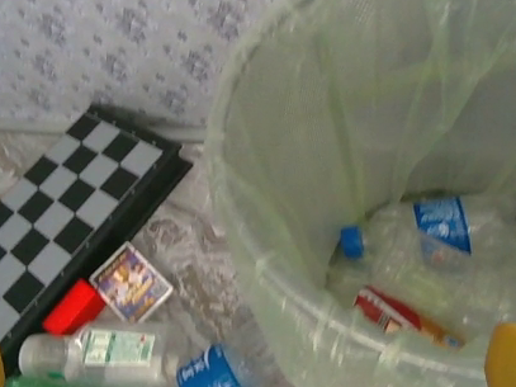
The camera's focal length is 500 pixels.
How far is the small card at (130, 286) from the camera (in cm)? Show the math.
Real size ~ 6.2 cm
Edges: (109, 307), (152, 265)
Size in the image = sqrt((152 - 109)**2 + (307 - 265)**2) = 60 px
Depth = focal length * real size / size in the image = 500 * 6.2 / 60 = 51.7 cm
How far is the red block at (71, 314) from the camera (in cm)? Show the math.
Real size ~ 6.0 cm
Edges: (52, 334), (95, 291)
Size in the image = sqrt((95 - 52)**2 + (334 - 291)**2) = 61 px
Depth = focal length * real size / size in the image = 500 * 6.0 / 61 = 49.2 cm
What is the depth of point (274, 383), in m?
0.443
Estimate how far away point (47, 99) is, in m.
0.742
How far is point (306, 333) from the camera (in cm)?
19.3
